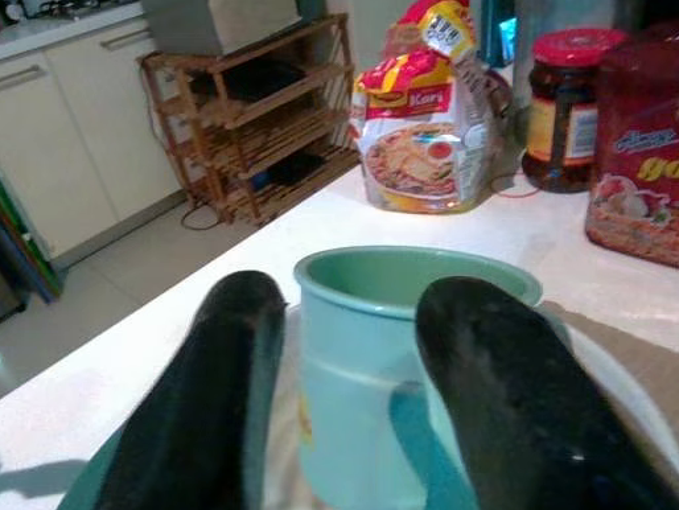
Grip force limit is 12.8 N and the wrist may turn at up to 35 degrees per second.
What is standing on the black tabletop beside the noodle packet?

The tabletop is white; a jar stands there.

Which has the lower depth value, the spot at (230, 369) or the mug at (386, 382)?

The spot at (230, 369).

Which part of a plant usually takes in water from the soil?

The roots

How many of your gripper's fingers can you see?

Two fingers

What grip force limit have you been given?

12.8 N

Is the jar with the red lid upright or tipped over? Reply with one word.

Upright

